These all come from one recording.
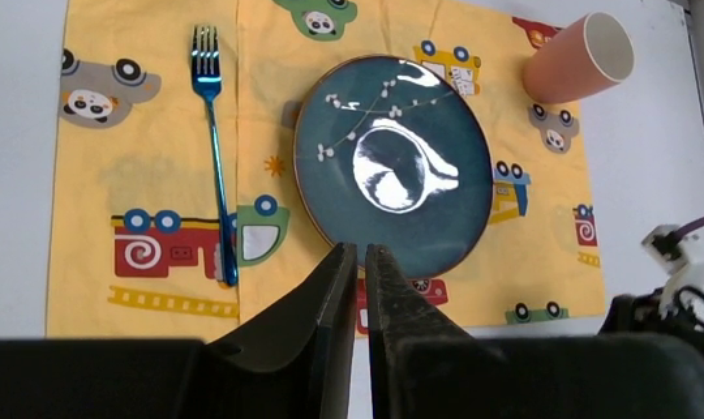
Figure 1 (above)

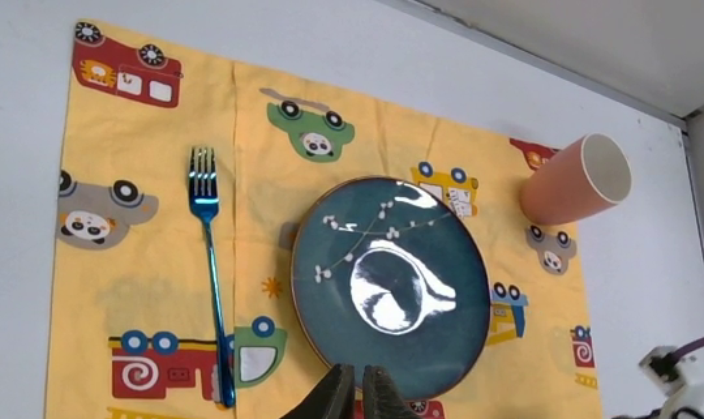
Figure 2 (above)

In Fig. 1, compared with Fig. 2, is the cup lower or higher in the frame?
Higher
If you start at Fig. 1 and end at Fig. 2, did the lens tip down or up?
Up
